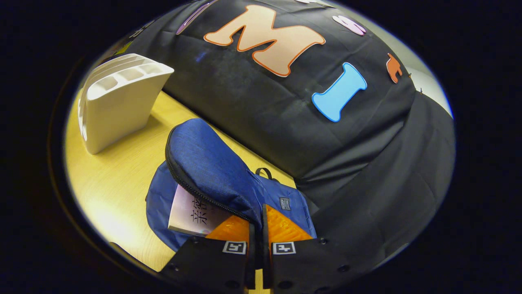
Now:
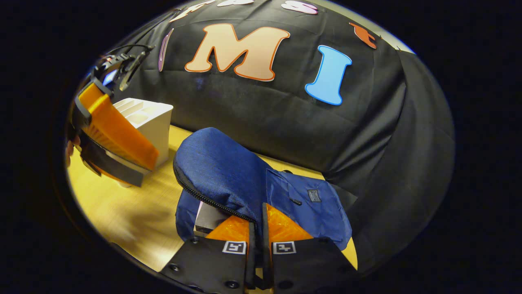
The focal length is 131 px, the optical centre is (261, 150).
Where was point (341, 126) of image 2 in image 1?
[329, 142]
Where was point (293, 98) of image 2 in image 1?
[297, 101]
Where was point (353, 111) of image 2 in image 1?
[345, 132]
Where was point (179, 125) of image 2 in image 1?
[168, 92]
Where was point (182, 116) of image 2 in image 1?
[175, 83]
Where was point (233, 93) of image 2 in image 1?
[240, 76]
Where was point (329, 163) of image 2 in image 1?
[304, 172]
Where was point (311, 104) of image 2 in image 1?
[311, 112]
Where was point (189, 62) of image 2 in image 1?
[211, 32]
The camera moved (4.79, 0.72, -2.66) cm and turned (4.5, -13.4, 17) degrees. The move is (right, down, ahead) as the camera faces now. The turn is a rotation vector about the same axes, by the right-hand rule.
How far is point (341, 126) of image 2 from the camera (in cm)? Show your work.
Match in image 1: (329, 142)
Lens distortion: too large to triangulate
Depth ≈ 46.4 cm
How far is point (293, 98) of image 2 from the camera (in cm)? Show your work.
Match in image 1: (297, 101)
Lens distortion: too large to triangulate
Depth ≈ 43.9 cm
